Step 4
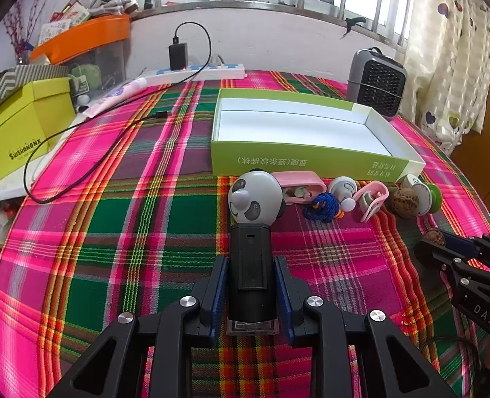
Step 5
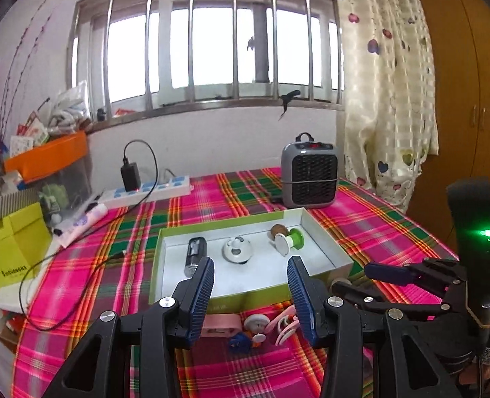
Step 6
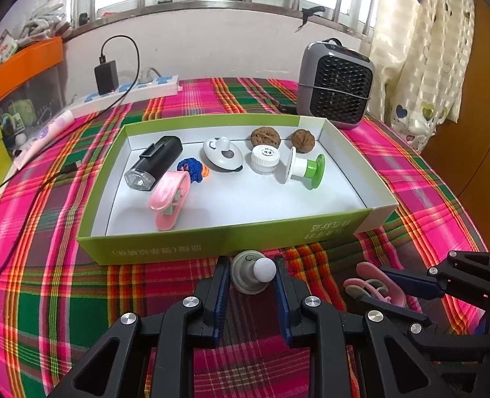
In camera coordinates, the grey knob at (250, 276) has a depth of 4 inches.
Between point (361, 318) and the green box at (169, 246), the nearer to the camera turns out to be point (361, 318).
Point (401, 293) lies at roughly 4 inches from the camera.
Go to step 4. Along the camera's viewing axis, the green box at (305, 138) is 9 inches out.
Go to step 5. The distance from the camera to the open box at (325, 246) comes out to 11 inches.
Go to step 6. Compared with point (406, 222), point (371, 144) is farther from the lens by 4 inches.
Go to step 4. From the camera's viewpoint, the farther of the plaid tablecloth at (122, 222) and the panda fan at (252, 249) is the plaid tablecloth.
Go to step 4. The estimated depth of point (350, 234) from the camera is 6 inches.
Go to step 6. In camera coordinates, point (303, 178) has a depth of 8 inches.
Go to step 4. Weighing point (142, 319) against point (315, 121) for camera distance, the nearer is point (142, 319).
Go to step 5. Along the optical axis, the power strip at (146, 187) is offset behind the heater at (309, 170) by 5 inches.
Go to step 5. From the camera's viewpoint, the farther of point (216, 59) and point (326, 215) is point (216, 59).
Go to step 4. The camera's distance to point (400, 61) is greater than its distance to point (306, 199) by 12 inches.
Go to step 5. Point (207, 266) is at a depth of 4 inches.
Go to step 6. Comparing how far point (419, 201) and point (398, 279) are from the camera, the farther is point (419, 201).
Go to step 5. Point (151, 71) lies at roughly 22 inches from the camera.
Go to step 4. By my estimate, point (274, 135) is 9 inches from the camera.
